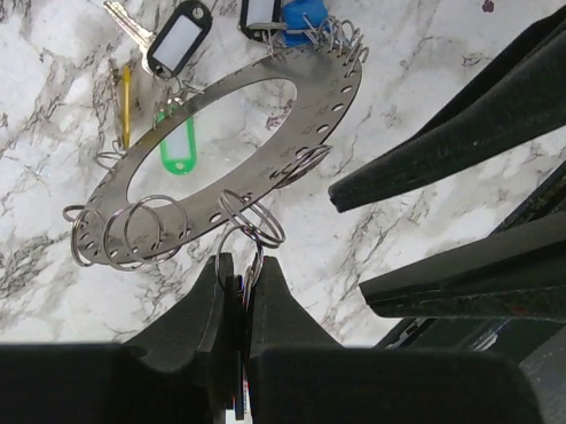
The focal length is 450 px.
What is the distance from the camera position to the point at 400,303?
112 mm

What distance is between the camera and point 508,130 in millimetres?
85

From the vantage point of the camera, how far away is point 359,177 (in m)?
0.109

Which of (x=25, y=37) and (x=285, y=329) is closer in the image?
(x=285, y=329)

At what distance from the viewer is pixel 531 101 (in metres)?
0.082

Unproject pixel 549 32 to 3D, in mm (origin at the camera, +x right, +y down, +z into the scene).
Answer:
(69, -46, 117)

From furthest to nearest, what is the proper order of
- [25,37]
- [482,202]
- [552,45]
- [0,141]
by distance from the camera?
[482,202]
[0,141]
[25,37]
[552,45]

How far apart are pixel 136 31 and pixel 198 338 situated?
22.6 centimetres

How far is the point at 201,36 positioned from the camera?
256 millimetres

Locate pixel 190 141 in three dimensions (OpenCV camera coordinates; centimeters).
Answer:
(-6.1, -4.6, 29.2)

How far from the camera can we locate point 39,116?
26.8cm

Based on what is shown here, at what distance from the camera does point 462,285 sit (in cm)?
10.1

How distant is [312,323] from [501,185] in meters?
0.313

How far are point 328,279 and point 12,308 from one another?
0.249 m

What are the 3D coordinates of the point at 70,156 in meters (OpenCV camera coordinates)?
(-0.138, -0.036, 0.284)

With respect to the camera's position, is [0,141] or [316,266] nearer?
[0,141]

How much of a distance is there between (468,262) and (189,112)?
0.207 meters

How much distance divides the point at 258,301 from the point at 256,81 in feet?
0.611

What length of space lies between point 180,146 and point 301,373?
274 millimetres

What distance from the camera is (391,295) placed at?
113 millimetres

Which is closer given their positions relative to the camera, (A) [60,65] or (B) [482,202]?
(A) [60,65]

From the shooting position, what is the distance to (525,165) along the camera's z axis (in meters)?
0.347

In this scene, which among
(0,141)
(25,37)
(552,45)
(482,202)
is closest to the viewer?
(552,45)
